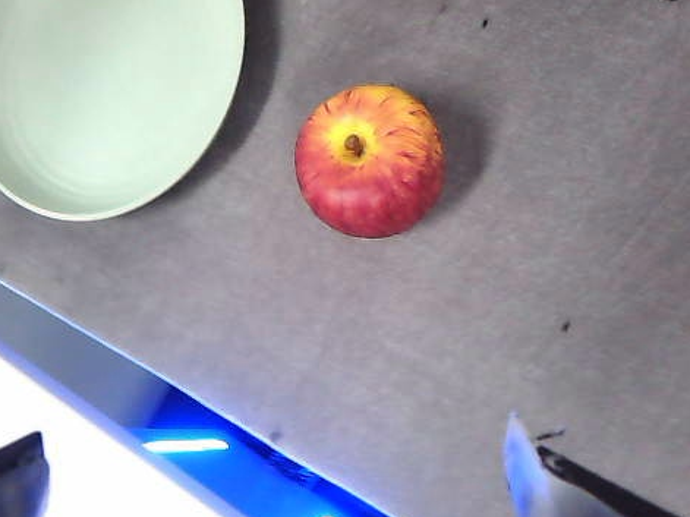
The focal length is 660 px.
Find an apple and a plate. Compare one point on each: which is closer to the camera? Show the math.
Apple: pixel (368, 158), depth ≈ 30.4 cm
Plate: pixel (100, 84), depth ≈ 42.0 cm
Depths: 30.4 < 42.0
Answer: apple
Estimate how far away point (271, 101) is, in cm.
38.9
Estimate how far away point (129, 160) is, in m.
0.407
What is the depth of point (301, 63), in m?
0.384
